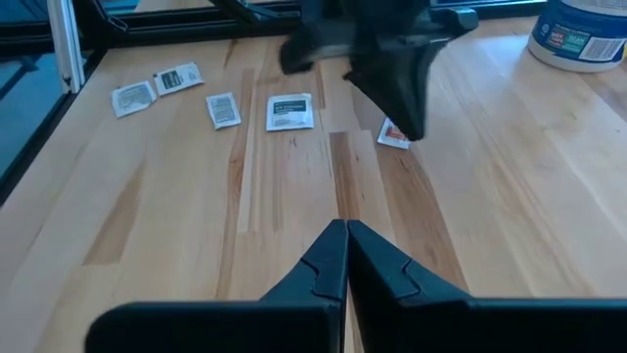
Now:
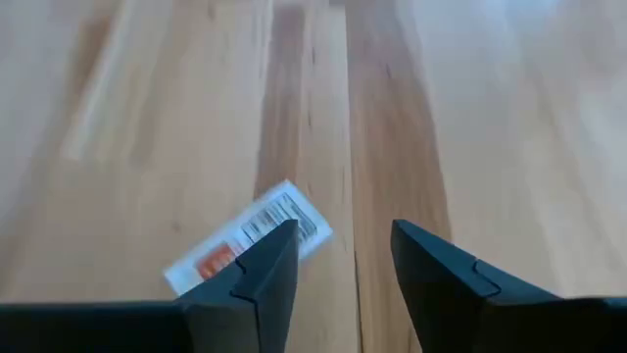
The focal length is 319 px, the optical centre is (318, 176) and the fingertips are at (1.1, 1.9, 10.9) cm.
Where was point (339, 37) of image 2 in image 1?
[369, 146]
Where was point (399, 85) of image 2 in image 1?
[410, 170]
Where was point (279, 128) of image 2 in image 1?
[347, 201]
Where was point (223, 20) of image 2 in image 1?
[302, 145]
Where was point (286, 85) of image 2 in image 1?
[345, 176]
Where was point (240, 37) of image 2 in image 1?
[314, 154]
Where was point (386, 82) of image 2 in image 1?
[402, 168]
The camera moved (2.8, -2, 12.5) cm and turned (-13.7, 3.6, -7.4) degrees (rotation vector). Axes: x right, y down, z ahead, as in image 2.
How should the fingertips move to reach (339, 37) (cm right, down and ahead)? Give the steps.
Same point in image 1: (369, 146)
Lens distortion: small
With the camera's turn undone = (369, 146) rotated by (13.7, -3.6, 7.4) degrees = (359, 73)
Disparity in y = 73 - 37 = 36 px
Pixels from centre = 73 - 176 = -103 px
Depth = (focal length × move down - pixels from centre × move ahead) / disparity = (319 × (-2) - (-103) × 12.5) / 36 = (-638 - (-1287.5)) / 36 = 649.5 / 36 = 18.0 cm
Right of the camera = (x - centre x) × depth / focal length = (339 - 318) × 18.0 / 319 = 1.2 cm
Down from the camera = (y - centre y) × depth / focal length = (37 - 176) × 18.0 / 319 = -7.8 cm
Offset = (right, down, depth) - fingertips = (1.2, -7.8, 18.0) - (1.1, 1.9, 10.9) = (0.1, -9.7, 7.1) cm
Between the fingers? no
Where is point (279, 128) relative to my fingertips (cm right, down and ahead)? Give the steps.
Same point in image 1: (347, 201)
Lens distortion: small
With the camera's turn undone = (347, 201) rotated by (13.7, -3.6, 7.4) degrees = (328, 127)
Disparity in x = 328 - 279 = 49 px
Pixels from centre = 328 - 318 = 10 px
Depth = (focal length × move right - pixels from centre × move ahead) / disparity = (319 × 2.8 - 10 × 12.5) / 49 = (893.2 - 125) / 49 = 768.2 / 49 = 15.7 cm
Right of the camera = (x - centre x) × depth / focal length = (279 - 318) × 15.7 / 319 = -1.9 cm
Down from the camera = (y - centre y) × depth / focal length = (128 - 176) × 15.7 / 319 = -2.4 cm
Offset = (right, down, depth) - fingertips = (-1.9, -2.4, 15.7) - (1.1, 1.9, 10.9) = (-3.0, -4.3, 4.8) cm
Between the fingers? no
